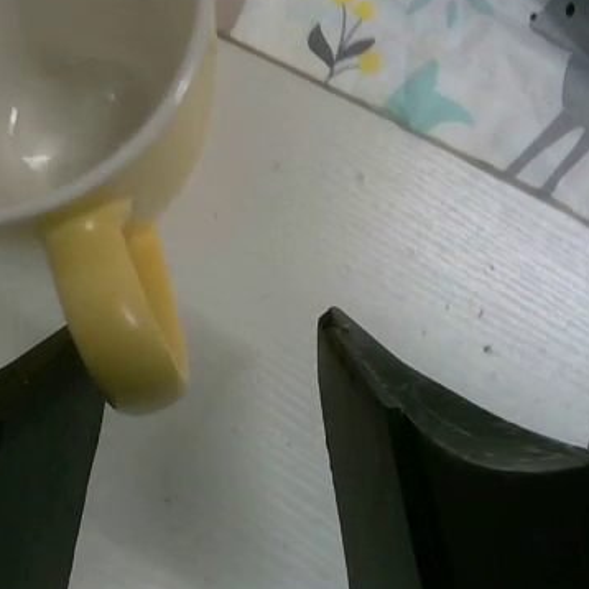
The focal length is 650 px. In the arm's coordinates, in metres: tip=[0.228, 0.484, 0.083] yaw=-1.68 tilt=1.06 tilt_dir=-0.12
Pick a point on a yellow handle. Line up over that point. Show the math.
Yellow handle: at (124, 313)
Spot straight below the gripper: (216, 336)
Gap right in the image ≈ -0.012 m
Gap up in the image ≈ 0.000 m
Image right, in the arm's axes = (cos(yaw), sin(yaw)) = (cos(-1.68), sin(-1.68)) = (-0.109, -0.994)
Image up, in the arm's axes = (-sin(yaw), cos(yaw)) = (0.994, -0.109)
Move = gap right * image right + gap up * image up = -0.012 * (-0.109, -0.994) + 0.000 * (0.994, -0.109) = (0.001, 0.012) m
Target = tip + move = (0.228, 0.484) + (0.001, 0.012) = (0.229, 0.496) m
Length of the move = sqrt(0.001^2 + 0.012^2) = 0.012 m
Lined up before moving (within 0.02 m)? 0.012 < 0.02, so yes
